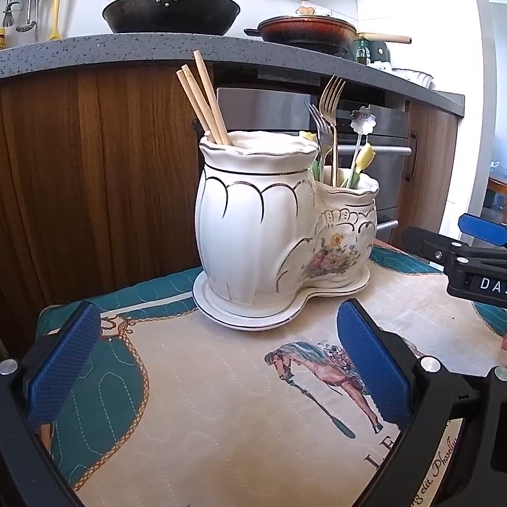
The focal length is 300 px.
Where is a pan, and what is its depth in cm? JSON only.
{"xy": [170, 4], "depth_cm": 50.1}
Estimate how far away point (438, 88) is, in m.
0.850
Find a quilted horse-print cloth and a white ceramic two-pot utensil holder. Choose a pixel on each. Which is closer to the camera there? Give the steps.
Quilted horse-print cloth: at (263, 431), depth ≈ 14.9 cm
White ceramic two-pot utensil holder: at (279, 238), depth ≈ 18.7 cm
Compare the depths: 14.9 < 18.7
Closer: quilted horse-print cloth
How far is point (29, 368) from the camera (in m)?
0.063
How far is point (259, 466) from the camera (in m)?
0.126
